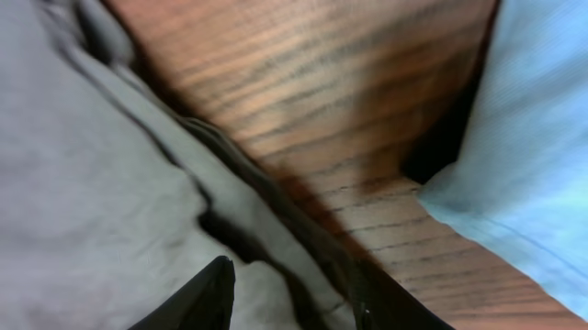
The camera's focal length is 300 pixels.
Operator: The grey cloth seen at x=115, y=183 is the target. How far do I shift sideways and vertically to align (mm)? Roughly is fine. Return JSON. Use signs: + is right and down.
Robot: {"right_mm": -80, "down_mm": -7}
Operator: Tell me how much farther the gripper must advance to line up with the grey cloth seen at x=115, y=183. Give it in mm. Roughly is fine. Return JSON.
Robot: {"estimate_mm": 46}
